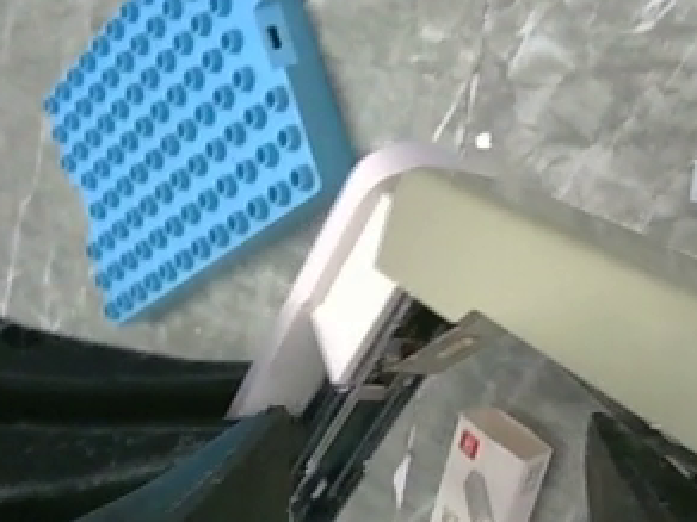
> Tell me how far it is between the cream lid at (643, 334) and the small white card at (488, 485).
8.0 inches
> Tell me how far it is between pixel (557, 244) and pixel (664, 382).
1.1 inches
> Tell me how far it is between pixel (51, 368) and pixel (648, 179).
6.6 inches
> Tell me how far it is between pixel (679, 103) and pixel (676, 72).
0.3 inches
